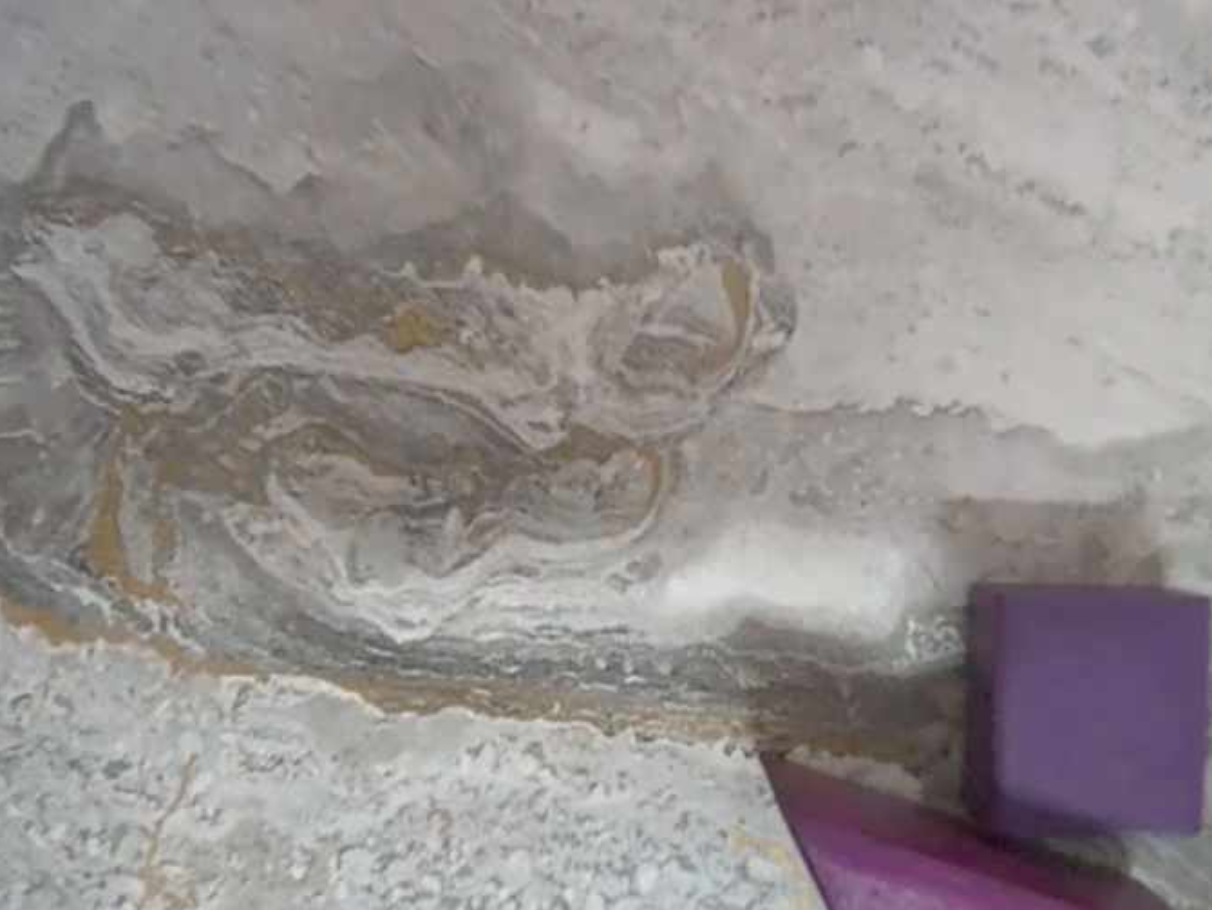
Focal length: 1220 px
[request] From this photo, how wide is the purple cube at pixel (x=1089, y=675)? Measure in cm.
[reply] 3.1 centimetres
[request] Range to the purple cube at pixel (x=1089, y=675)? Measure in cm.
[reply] 15.8 centimetres
